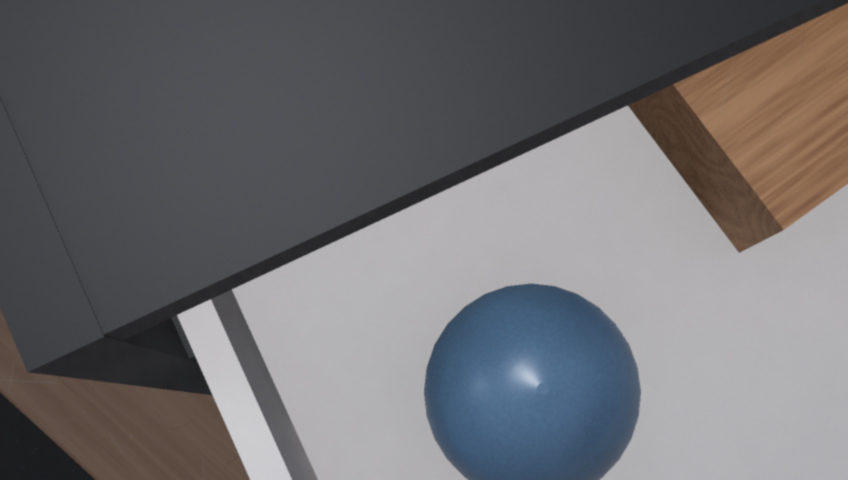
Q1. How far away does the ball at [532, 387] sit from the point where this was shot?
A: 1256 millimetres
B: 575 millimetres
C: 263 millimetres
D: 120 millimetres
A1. C

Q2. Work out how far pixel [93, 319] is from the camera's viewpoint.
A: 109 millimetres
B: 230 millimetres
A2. B

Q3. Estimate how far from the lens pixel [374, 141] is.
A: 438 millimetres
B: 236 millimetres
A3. B

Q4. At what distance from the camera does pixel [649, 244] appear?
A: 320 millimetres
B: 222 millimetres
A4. A

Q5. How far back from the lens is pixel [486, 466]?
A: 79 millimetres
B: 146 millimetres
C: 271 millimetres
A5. C

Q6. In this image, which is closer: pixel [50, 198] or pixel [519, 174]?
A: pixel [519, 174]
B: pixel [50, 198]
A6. B

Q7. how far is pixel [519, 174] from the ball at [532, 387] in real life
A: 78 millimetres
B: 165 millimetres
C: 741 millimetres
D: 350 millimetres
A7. A

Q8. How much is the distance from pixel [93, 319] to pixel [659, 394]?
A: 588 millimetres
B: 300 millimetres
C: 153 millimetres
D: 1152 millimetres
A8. C

